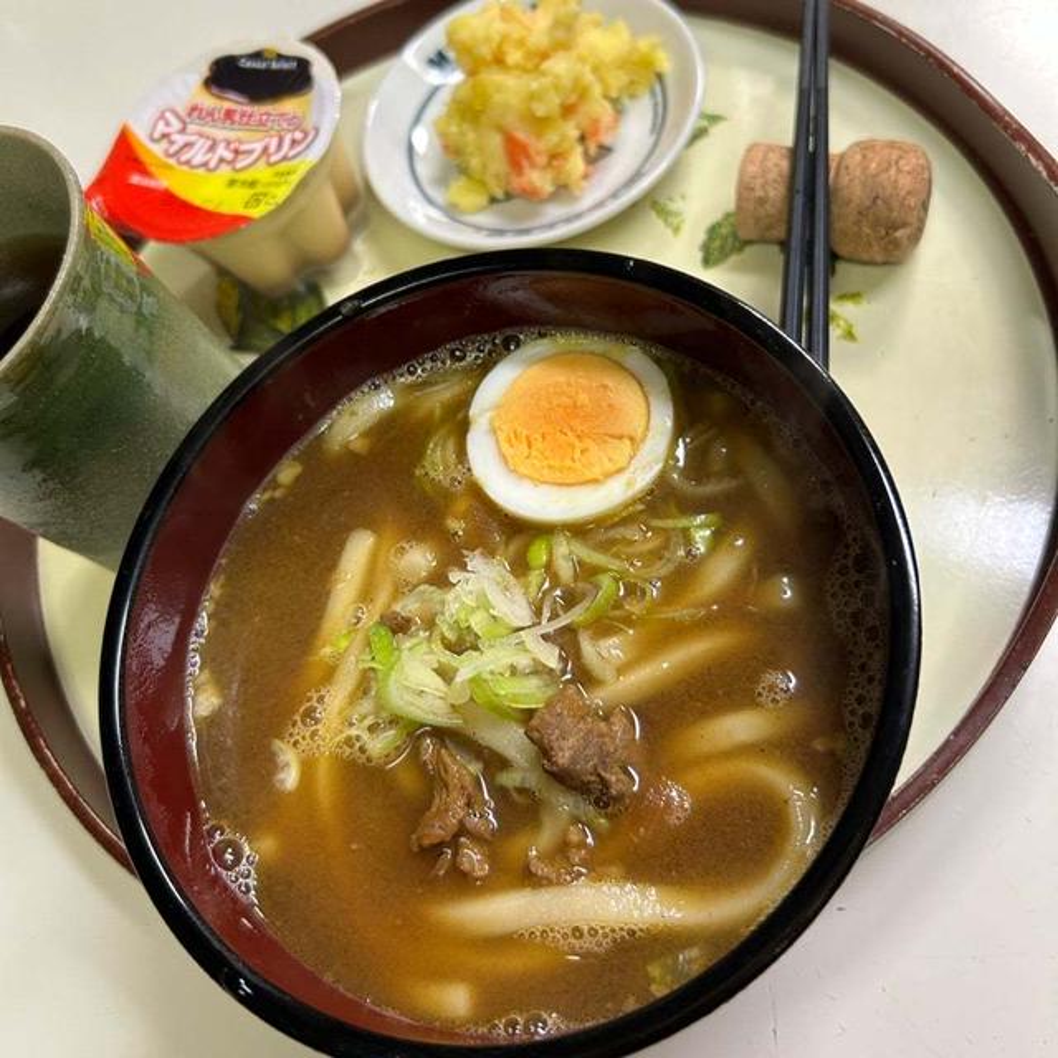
The cork @ (x=855, y=199) — how wide is it in reality? I need it in cm. Answer: 2.7
Can you tell whether the bowl rim @ (x=800, y=891) is broader than 8 centimeters? Answer: yes
Please determine how far apart the bowl rim @ (x=800, y=891) and the cork @ (x=855, y=199) are. I need it in cm. Answer: 17.5
Am I right that the beef chunk @ (x=586, y=748) is wider than 4 centimeters? Answer: no
how wide would u say the boiled egg half @ (x=569, y=428) is
I need it in cm. Answer: 4.4
Quick question, how long is the cork @ (x=855, y=199)? I need it in cm. Answer: 4.7
